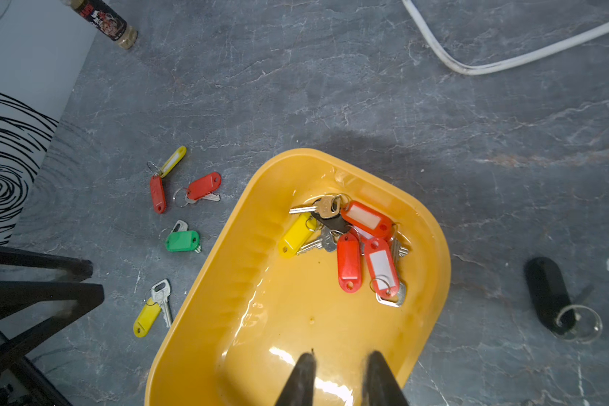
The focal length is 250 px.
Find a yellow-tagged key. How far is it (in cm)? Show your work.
Position in the image: (302, 229)
Edges: (280, 254), (312, 217)
Size in pixels = √((312 - 280)² + (254 - 217)²) = 49 px
Actual size ≈ 4.8 cm
Depth = focal length · actual size / size in pixels = 250 · 4.8 / 49 = 24.5 cm
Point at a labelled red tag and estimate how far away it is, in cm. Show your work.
Position in the image: (207, 183)
Edges: (186, 195), (220, 177)
Size in pixels = √((220 - 186)² + (195 - 177)²) = 38 px
Actual size ≈ 4.9 cm
Depth = focal length · actual size / size in pixels = 250 · 4.9 / 38 = 32.2 cm
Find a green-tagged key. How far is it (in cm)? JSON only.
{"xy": [183, 241], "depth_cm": 29.0}
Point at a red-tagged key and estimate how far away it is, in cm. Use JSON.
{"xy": [349, 244], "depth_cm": 21.8}
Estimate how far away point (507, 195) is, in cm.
20.1
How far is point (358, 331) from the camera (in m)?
0.213
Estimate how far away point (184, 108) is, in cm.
34.1
